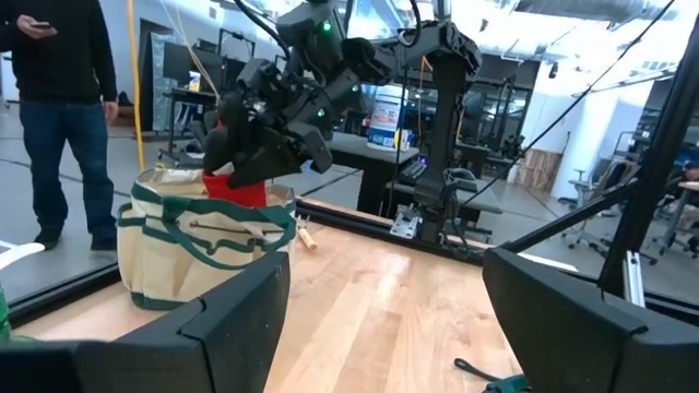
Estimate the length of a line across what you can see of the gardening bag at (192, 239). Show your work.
Physical span: about 17.9 cm
Endpoints: (119, 239), (294, 239)
Apparent span = 294 - 119 = 175 px
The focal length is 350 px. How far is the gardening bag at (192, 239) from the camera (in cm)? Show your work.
Distance from the camera = focal length * physical span / apparent span = 350 * 17.9 / 175 = 35.8 cm
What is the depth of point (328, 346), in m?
0.395
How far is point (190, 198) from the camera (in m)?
0.354
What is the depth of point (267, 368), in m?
0.087
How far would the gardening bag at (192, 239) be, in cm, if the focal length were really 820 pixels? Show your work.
Distance from the camera = focal length * physical span / apparent span = 820 * 17.9 / 175 = 83.9 cm
